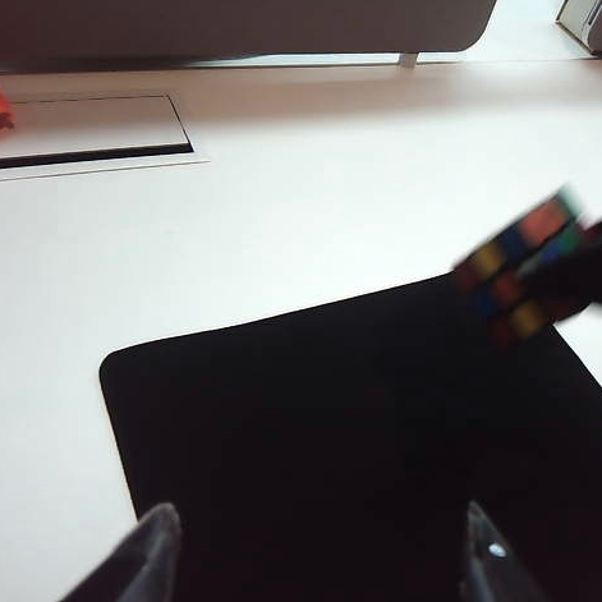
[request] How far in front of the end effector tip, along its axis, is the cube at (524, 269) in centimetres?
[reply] 22.1 cm
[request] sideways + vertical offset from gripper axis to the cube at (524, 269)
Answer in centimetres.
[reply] 8.9 cm right; 6.1 cm down
